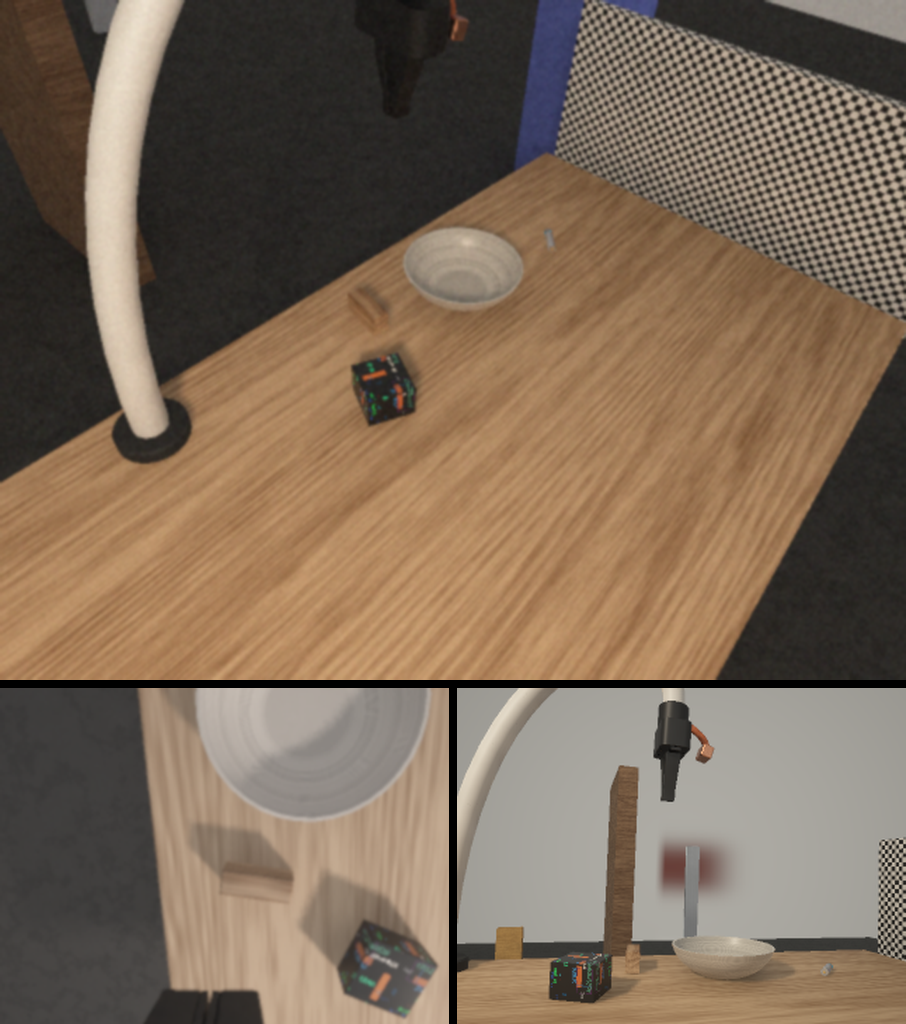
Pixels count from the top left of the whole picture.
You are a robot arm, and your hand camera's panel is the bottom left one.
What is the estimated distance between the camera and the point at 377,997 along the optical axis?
0.370m

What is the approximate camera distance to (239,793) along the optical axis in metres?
0.344

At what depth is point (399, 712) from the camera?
0.334 meters

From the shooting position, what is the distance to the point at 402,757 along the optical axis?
325 millimetres

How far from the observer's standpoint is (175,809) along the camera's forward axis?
0.408 metres
